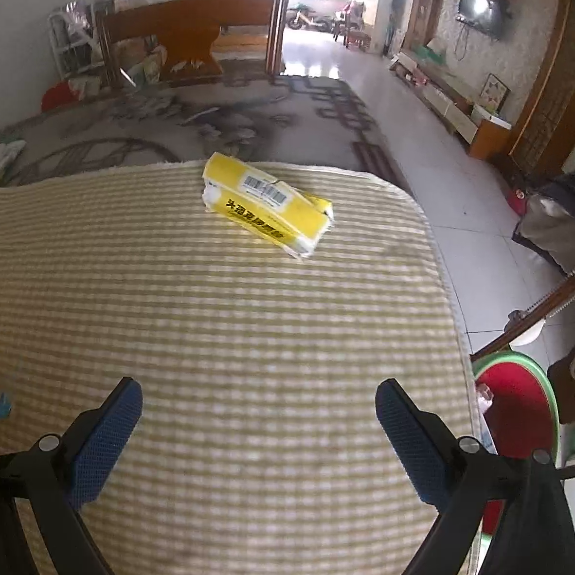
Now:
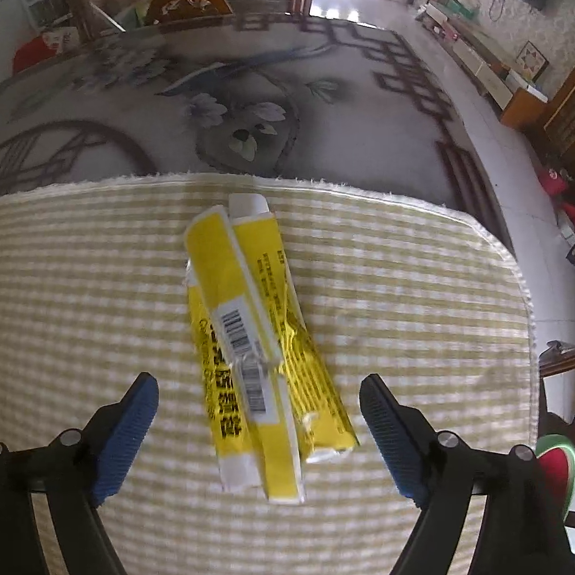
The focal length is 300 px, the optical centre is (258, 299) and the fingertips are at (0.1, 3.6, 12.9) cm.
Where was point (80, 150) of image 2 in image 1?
[128, 153]
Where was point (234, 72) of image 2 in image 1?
[223, 113]
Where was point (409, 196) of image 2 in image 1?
[327, 166]
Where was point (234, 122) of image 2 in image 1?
[225, 138]
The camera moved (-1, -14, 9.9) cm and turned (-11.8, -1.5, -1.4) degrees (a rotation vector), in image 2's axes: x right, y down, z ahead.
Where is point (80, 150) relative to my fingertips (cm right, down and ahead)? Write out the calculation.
Same point in image 1: (128, 153)
Lens distortion: too large to triangulate
Depth ≈ 19.6 cm
Right of the camera ≈ -14.9 cm
Down from the camera ≈ -12.5 cm
Offset = (right, down, depth) - fingertips = (-14.9, -12.5, 19.6) - (0.1, 3.6, 12.9) = (-15.0, -16.1, 6.7) cm
Is that point where the fingertips would close? no
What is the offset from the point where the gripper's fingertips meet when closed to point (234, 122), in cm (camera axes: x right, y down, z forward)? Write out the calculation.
Same point in image 1: (225, 138)
Lens distortion: too large to triangulate
Depth ≈ 19.7 cm
Right of the camera ≈ -1.8 cm
Down from the camera ≈ -13.4 cm
Offset = (right, down, depth) - fingertips = (-1.8, -13.4, 19.7) - (0.1, 3.6, 12.9) = (-1.9, -17.0, 6.8) cm
Is that point where the fingertips would close? no
